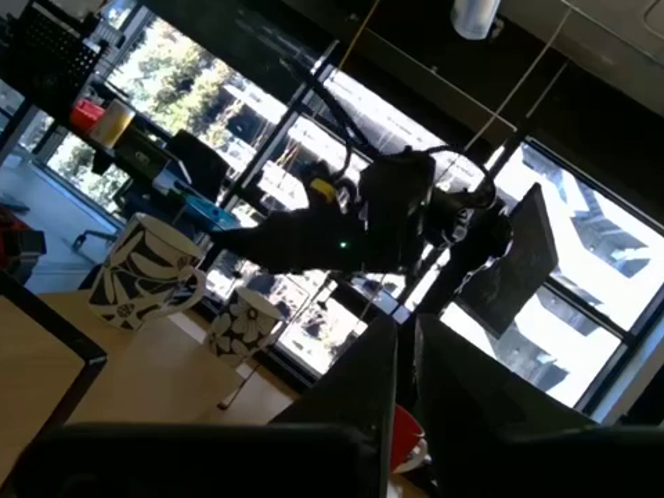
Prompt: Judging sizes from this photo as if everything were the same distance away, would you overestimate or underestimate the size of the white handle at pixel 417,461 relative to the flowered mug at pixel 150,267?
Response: Underestimate

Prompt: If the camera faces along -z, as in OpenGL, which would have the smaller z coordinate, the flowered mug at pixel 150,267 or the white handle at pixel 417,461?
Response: The white handle

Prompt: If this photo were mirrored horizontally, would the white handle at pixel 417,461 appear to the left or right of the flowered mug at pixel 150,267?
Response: Left

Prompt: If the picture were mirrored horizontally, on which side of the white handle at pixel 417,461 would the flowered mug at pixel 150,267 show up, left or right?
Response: Right

